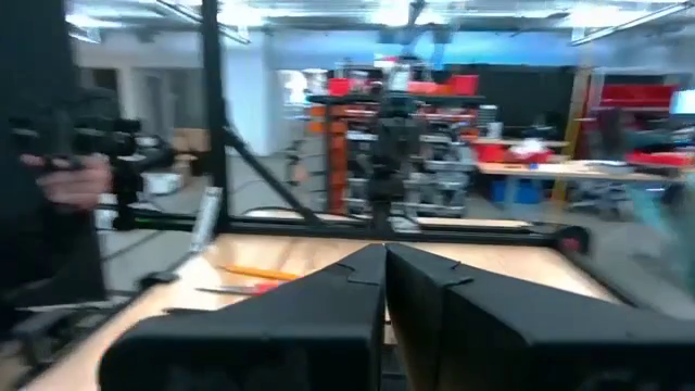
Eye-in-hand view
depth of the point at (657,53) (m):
3.83
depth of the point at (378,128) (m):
0.58
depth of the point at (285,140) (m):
4.63
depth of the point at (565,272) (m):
0.63
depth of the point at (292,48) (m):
4.38
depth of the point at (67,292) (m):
1.83
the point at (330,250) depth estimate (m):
0.72
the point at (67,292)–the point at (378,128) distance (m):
2.07
